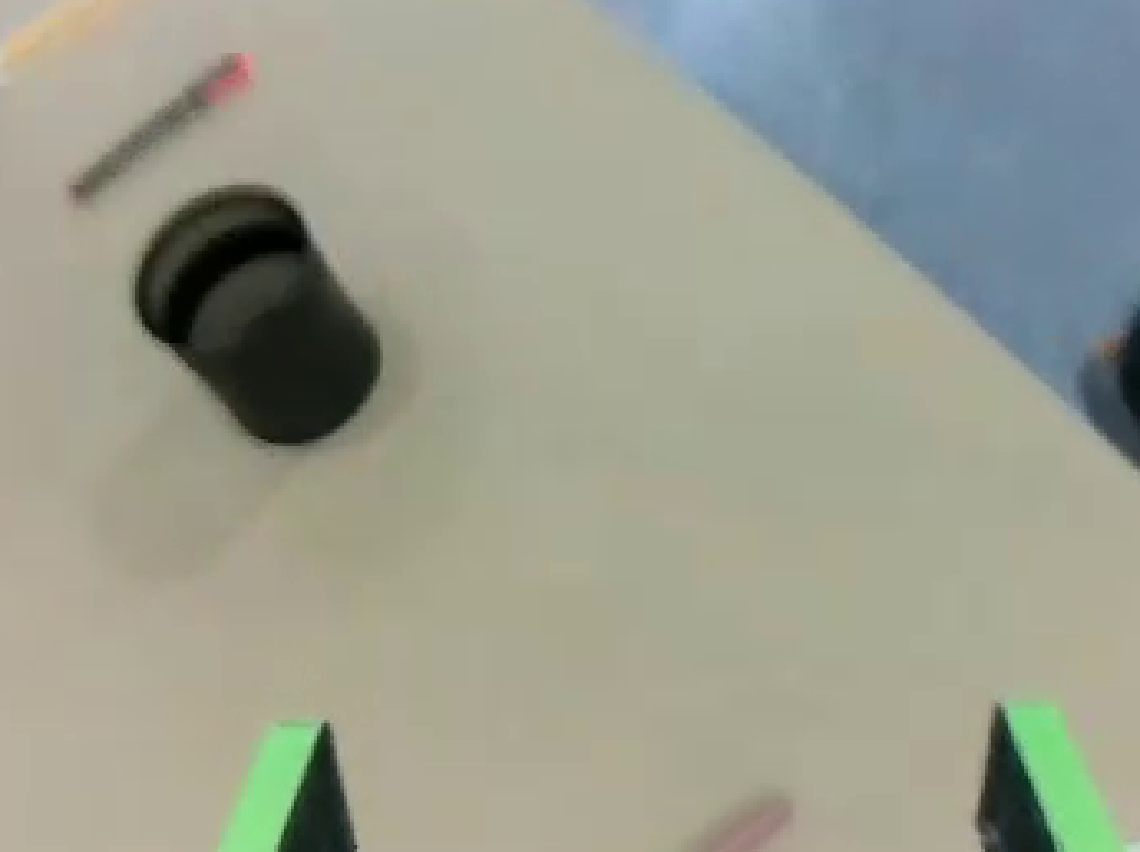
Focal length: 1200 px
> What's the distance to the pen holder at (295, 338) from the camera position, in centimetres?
It's roughly 49cm from the lens.
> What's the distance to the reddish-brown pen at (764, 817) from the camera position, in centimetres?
It's roughly 45cm from the lens.
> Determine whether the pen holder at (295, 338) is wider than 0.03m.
yep
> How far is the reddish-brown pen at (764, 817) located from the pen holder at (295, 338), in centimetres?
It's about 27cm.
